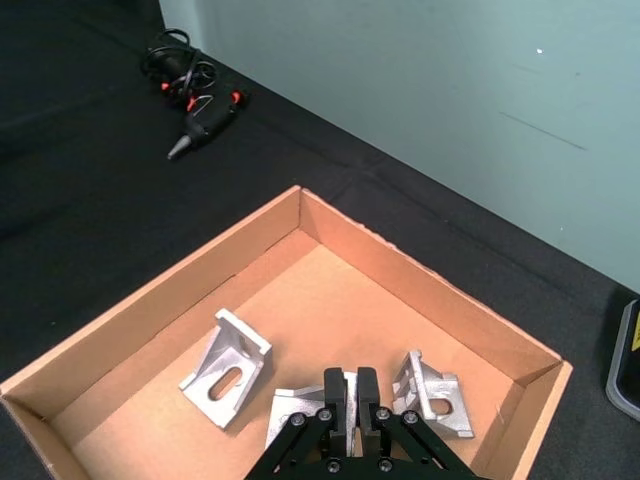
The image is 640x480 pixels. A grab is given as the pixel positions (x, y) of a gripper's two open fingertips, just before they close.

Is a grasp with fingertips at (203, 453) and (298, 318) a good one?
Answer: No

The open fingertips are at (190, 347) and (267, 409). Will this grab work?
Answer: No

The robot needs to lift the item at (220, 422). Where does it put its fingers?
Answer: [[173, 413], [279, 327]]

